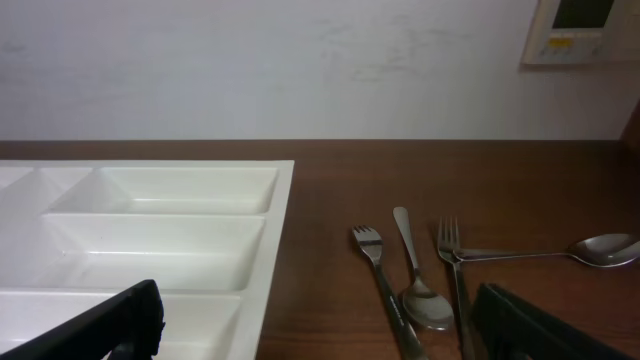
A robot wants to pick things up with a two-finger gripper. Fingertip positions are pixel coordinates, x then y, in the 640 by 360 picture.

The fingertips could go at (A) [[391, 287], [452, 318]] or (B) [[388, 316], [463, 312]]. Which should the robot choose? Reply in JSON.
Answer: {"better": "B", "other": "slips"}

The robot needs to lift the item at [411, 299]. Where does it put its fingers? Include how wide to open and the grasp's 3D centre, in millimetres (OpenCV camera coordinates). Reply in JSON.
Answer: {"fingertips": [[395, 316], [454, 307]], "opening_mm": 56, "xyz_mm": [96, 117, 285]}

